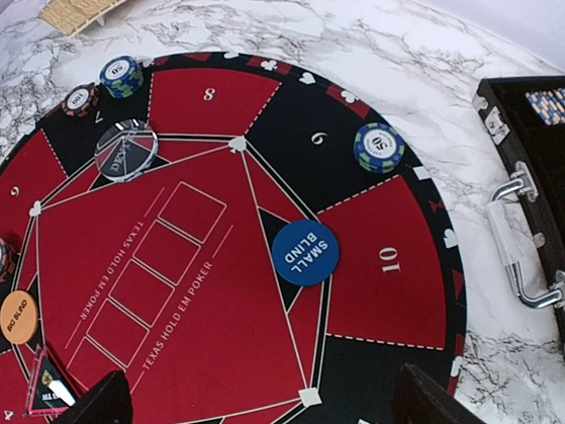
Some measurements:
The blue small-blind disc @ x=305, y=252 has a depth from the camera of 9.8 inches.
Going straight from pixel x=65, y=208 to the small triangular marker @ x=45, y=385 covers 6.1 inches.
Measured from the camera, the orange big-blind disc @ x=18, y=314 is 9.2 inches away.
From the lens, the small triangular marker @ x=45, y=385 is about 8.3 inches away.
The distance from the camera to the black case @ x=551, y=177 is 9.7 inches.
